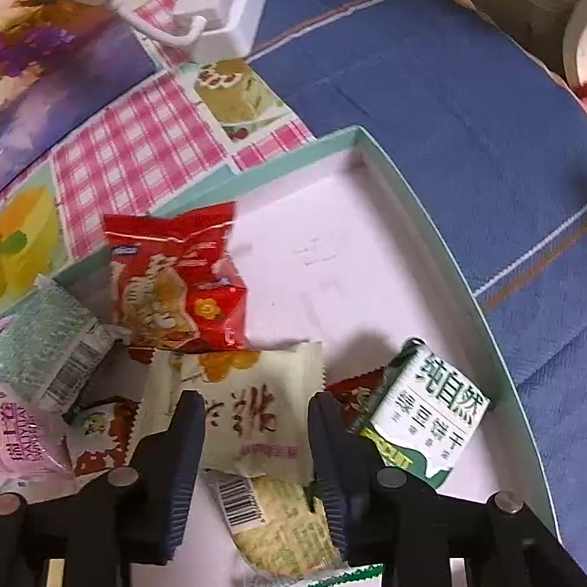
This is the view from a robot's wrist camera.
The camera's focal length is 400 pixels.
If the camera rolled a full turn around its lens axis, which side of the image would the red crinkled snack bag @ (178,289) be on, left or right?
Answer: Left
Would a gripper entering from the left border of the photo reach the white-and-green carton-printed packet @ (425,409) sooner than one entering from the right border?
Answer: No
